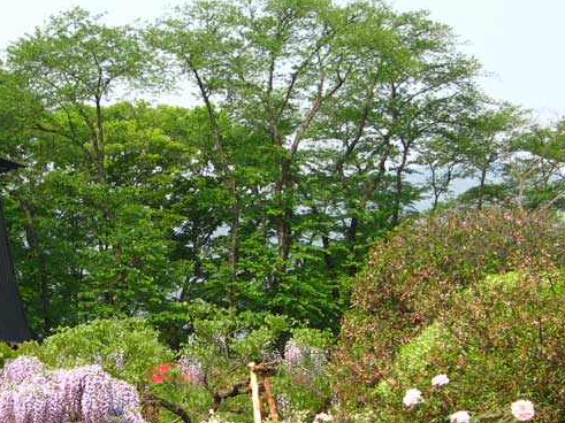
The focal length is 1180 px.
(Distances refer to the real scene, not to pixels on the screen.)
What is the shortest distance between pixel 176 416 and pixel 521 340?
5101 mm

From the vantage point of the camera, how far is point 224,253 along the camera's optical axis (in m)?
37.4

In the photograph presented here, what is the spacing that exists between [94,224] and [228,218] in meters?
4.94

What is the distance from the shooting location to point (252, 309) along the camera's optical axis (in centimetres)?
3537

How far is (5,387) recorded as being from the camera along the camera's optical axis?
1071 cm

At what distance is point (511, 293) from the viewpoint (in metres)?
13.4

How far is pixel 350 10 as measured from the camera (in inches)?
1437

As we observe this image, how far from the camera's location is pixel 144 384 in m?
13.8

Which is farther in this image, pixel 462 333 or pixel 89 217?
pixel 89 217

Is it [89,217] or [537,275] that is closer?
[537,275]

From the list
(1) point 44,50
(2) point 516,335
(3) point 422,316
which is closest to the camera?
(2) point 516,335

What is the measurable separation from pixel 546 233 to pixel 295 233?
2003 cm

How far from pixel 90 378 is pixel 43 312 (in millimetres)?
27900

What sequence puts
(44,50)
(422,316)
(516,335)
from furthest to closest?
(44,50) > (422,316) > (516,335)

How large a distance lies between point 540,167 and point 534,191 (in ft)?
4.47

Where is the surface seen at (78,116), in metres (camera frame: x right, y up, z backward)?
(-6.79, 3.18, -39.26)

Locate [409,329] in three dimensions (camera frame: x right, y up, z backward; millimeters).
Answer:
(1677, -1572, -15885)

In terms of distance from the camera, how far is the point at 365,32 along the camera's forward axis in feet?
116

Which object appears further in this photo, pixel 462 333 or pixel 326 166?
pixel 326 166

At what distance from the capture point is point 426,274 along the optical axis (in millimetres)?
16373

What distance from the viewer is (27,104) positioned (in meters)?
36.1

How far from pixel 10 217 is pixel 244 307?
27.7ft

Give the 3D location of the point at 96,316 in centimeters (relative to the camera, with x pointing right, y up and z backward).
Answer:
(-545, -308, -3421)
